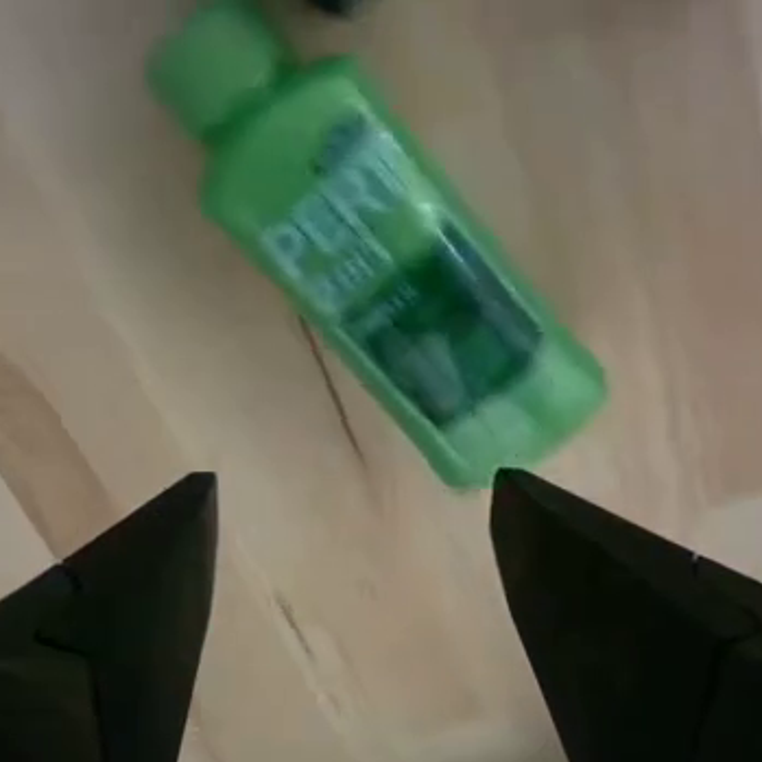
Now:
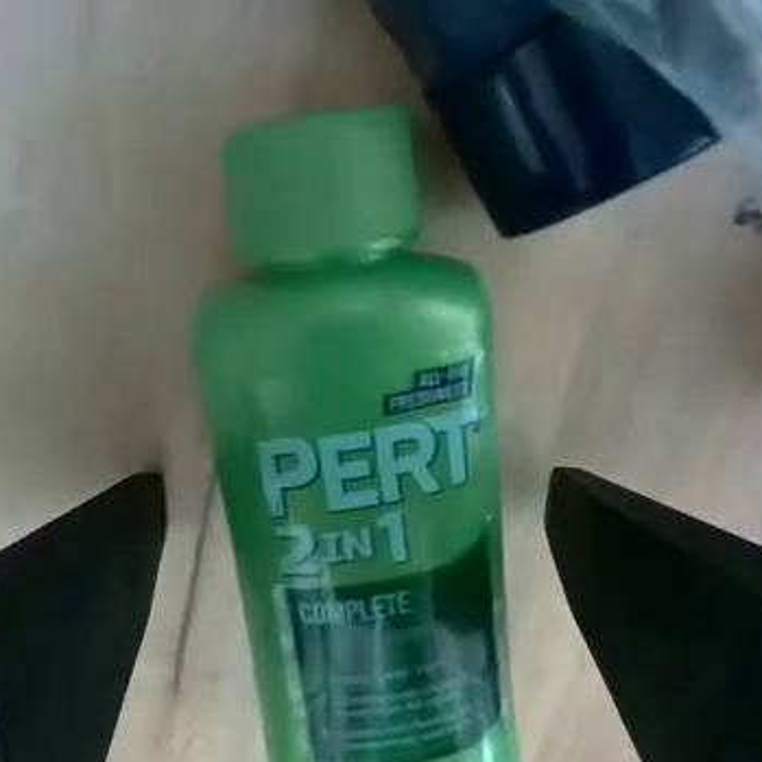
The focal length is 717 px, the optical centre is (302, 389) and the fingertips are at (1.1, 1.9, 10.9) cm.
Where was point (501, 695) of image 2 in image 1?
[527, 310]
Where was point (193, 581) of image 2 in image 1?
[324, 376]
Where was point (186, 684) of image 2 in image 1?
[364, 449]
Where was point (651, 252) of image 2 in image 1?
out of view
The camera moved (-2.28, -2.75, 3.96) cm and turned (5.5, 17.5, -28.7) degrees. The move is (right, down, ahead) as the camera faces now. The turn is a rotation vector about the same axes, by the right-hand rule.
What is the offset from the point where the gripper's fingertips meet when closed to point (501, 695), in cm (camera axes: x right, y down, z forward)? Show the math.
In image 1: (527, 310)
Lens distortion: small
Without the rotation = (527, 310) rotated by (-5.5, -17.5, 28.7) degrees = (302, 438)
Shift in y = 438 − 695 = -257 px
Pixels from centre = 438 − 389 = 49 px
Depth = (focal length × move down − pixels from centre × move ahead) ÷ shift = (717 × (-2.75) − 49 × 3.96) ÷ (-257) = (-1971.75 − 194.04) ÷ (-257) = -2165.79 ÷ (-257) = 8.4 cm
Right of the camera = (x − centre x) × depth ÷ focal length = (501 − 302) × 8.4 ÷ 717 = 2.3 cm
Down from the camera = (y − centre y) × depth ÷ focal length = (695 − 389) × 8.4 ÷ 717 = 3.6 cm
Offset = (right, down, depth) − fingertips = (2.3, 3.6, 8.4) − (1.1, 1.9, 10.9) = (1.2, 1.7, -2.5) cm
Would the fingertips close on that exact spot? maybe
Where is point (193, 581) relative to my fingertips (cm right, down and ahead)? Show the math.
In image 1: (324, 376)
Lens distortion: small
Without the rotation = (324, 376) rotated by (-5.5, -17.5, 28.7) degrees = (95, 400)
Shift in y = 400 − 581 = -181 px
Pixels from centre = 400 − 389 = 11 px
Depth = (focal length × move down − pixels from centre × move ahead) ÷ shift = (717 × (-2.75) − 11 × 3.96) ÷ (-181) = (-1971.75 − 43.56) ÷ (-181) = -2015.31 ÷ (-181) = 11.1 cm
Right of the camera = (x − centre x) × depth ÷ focal length = (193 − 302) × 11.1 ÷ 717 = -1.7 cm
Down from the camera = (y − centre y) × depth ÷ focal length = (581 − 389) × 11.1 ÷ 717 = 3.0 cm
Offset = (right, down, depth) − fingertips = (-1.7, 3.0, 11.1) − (1.1, 1.9, 10.9) = (-2.8, 1.1, 0.2) cm
Would the fingertips close on that exact spot? maybe
